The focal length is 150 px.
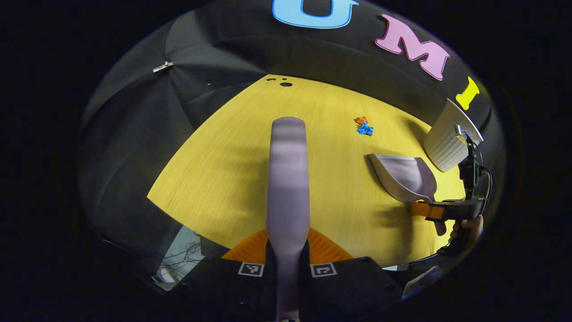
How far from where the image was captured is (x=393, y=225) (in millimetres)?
207

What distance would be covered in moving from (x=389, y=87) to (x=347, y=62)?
228mm

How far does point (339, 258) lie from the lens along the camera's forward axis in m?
0.07

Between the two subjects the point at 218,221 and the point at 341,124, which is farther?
the point at 341,124

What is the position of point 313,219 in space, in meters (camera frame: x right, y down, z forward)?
(0.046, 0.106, 0.220)

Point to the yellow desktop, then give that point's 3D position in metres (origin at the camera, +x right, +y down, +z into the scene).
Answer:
(232, 170), at (-0.103, 0.015, 0.261)

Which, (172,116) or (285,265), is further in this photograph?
(172,116)

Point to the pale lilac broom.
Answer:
(286,179)

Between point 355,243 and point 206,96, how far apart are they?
2.655 ft

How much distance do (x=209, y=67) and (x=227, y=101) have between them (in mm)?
242

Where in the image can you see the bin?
(447, 145)

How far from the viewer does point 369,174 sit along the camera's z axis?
0.28 metres

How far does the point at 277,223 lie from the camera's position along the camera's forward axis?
0.10 m

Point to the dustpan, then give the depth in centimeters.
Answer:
(404, 176), 27.5 centimeters

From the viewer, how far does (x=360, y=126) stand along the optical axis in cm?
38.4

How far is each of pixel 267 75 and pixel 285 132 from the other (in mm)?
653

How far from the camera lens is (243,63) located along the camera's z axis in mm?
500

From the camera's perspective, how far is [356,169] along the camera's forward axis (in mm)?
288

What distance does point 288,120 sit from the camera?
0.469ft

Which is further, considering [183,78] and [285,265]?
[183,78]

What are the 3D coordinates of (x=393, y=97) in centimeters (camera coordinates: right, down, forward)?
(51.3, -36.0, 46.3)
